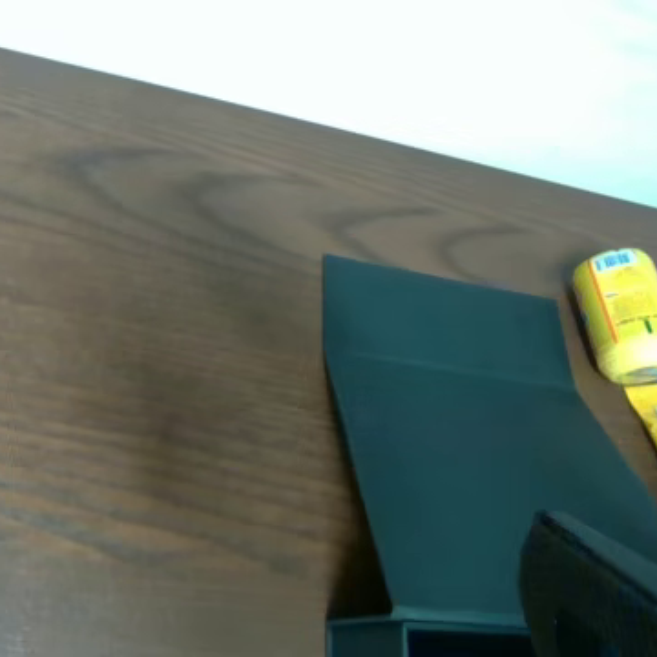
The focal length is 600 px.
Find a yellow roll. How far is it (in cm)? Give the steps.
Location: (630, 322)
Edges: (608, 252), (651, 380)
Size in pixels = √((651 − 608)² + (380 − 252)²) = 135 px
Actual size ≈ 10.1 cm
Distance = focal length × actual size / size in pixels = 600 × 10.1 / 135 = 44.9 cm
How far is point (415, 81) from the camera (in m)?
0.48
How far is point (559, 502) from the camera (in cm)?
34.7
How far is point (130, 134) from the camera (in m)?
0.44
